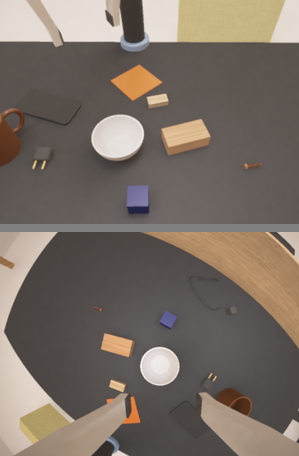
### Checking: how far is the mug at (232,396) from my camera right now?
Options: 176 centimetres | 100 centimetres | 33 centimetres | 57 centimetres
33 centimetres

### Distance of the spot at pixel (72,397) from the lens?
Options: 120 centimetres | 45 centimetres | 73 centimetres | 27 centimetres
45 centimetres

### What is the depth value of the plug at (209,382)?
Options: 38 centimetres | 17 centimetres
38 centimetres

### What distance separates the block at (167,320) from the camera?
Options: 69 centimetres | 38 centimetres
38 centimetres

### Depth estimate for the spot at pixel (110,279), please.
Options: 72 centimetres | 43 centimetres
43 centimetres

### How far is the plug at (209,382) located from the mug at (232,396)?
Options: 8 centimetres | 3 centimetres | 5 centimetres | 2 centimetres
8 centimetres

